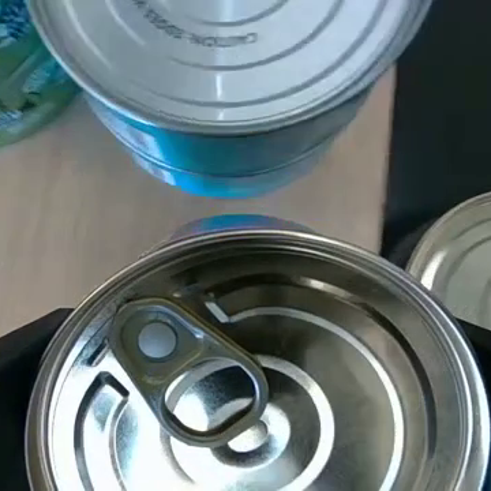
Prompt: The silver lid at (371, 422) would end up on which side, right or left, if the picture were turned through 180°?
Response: Left.

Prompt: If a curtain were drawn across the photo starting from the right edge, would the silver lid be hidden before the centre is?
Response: Yes.

